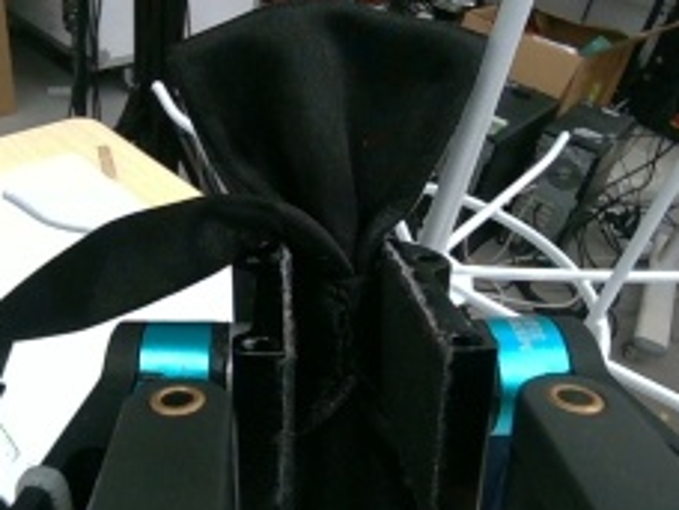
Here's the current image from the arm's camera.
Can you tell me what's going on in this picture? A robot gripper with black jaws and bright blue bands is around a piece of black fabric, with a table, a white rack and a cluttered room behind it.
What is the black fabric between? The two gripper jaws.
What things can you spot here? Black fabric, a two-jawed gripper, a light wood table with a white sheet on it, white rods, a cardboard box, a dark computer case and cables.
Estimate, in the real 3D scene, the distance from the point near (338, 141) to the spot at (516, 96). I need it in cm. About 170.7 cm.
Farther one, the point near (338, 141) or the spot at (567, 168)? The spot at (567, 168).
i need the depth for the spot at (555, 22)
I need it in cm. About 256.1 cm.
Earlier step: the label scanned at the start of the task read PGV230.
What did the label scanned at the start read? PGV230
